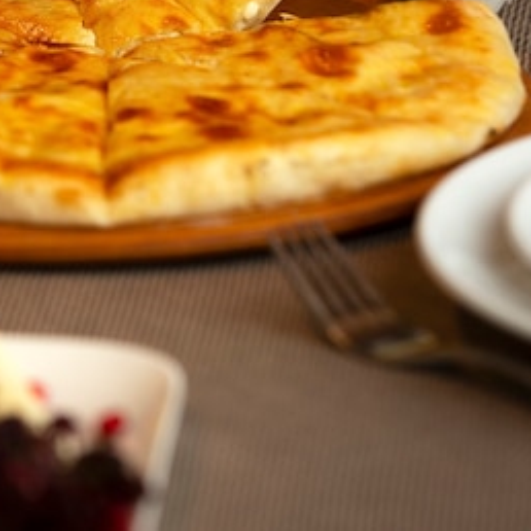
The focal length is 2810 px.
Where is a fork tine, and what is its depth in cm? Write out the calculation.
Position in the image: (326, 276)
Opposite edges: (285, 233), (361, 315)
Size in pixels = sqrt((361 - 285)^2 + (315 - 233)^2) = 112 px
Actual size: about 3.6 cm
Depth = focal length * actual size / size in pixels = 2810 * 3.6 / 112 = 90.3 cm
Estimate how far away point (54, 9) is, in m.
1.052
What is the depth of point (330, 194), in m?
0.927
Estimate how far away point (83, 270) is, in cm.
91.4
